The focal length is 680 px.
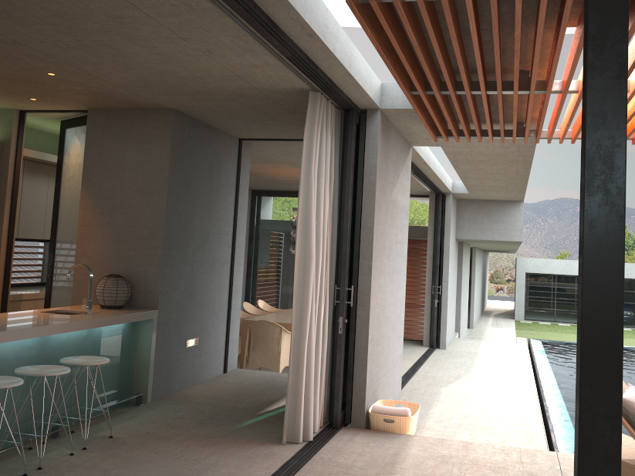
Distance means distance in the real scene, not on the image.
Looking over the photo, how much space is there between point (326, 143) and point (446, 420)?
3.87 meters

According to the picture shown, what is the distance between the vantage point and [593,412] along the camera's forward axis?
209cm

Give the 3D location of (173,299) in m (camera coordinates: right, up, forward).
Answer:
(-1.51, -0.64, 7.24)

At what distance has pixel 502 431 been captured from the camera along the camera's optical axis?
25.3 ft

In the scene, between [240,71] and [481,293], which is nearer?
[240,71]

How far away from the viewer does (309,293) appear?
5743mm

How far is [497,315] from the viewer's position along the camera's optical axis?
105 feet

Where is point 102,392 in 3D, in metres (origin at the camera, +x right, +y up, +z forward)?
(-1.96, -1.40, 6.39)

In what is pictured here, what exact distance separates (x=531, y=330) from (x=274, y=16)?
23.9 m

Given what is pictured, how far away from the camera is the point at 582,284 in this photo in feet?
6.90

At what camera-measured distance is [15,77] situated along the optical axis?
6.01m

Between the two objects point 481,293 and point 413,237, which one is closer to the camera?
point 413,237

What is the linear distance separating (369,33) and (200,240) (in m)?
4.61

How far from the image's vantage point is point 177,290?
7308mm

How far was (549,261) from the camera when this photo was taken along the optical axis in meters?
30.0

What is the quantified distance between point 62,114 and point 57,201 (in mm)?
1014

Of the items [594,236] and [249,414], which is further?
[249,414]

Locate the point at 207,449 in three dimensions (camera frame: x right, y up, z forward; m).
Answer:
(-0.84, -1.63, 5.43)

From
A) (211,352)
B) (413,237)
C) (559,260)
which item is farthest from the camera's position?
(559,260)

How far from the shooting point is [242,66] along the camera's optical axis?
5180 millimetres

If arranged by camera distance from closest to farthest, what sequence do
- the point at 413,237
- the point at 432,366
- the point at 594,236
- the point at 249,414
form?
the point at 594,236
the point at 249,414
the point at 432,366
the point at 413,237

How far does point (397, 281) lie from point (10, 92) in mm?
4515

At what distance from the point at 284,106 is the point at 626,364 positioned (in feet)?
33.2
